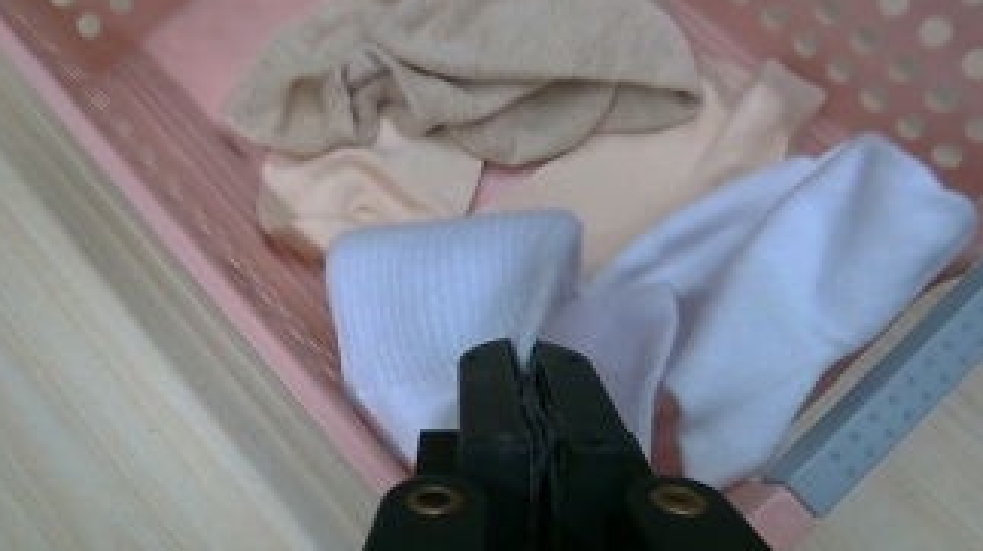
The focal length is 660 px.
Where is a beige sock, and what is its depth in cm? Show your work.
Location: (403, 181)
Opposite edges: (260, 208), (462, 151)
Apparent size = √((462 - 260)² + (208 - 151)²) = 210 px
True size ≈ 7.7 cm
Depth = focal length · true size / apparent size = 660 · 7.7 / 210 = 24.2 cm
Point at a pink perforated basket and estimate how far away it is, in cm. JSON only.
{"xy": [963, 71], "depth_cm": 19.2}
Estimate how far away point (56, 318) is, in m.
0.250
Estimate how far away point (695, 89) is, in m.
0.230
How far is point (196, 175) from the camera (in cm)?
25.5
